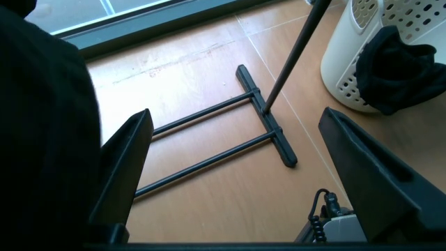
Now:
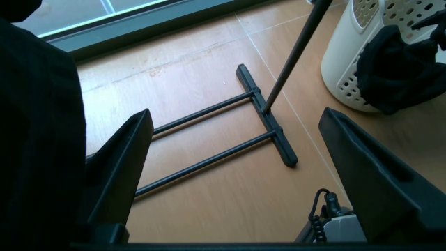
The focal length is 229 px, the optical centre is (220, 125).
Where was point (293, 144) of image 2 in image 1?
[292, 145]
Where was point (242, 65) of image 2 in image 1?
[242, 65]
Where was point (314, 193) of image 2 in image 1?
[314, 193]
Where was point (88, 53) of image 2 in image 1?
[89, 54]
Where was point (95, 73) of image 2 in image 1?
[95, 74]
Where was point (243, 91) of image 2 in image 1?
[243, 92]
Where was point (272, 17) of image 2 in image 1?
[272, 18]
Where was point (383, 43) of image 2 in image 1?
[382, 44]
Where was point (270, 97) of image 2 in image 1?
[270, 98]
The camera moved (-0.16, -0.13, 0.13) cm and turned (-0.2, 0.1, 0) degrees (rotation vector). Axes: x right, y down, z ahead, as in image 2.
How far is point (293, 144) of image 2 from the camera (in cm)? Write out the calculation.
Match in image 1: (292, 145)
Lens distortion: small
With the camera's turn undone = (292, 145) rotated by (0.2, -0.1, 0) degrees = (292, 144)
Disparity in x = 292 − 293 = -1 px, too small to triangulate
Depth by eye ≈ 69.3 cm
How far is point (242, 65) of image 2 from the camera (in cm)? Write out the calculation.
Match in image 1: (242, 65)
Lens distortion: small
With the camera's turn undone = (242, 65) rotated by (0.2, -0.1, 0) degrees = (242, 64)
Disparity in y = 64 − 65 = -1 px, too small to triangulate
Depth by eye ≈ 75.6 cm
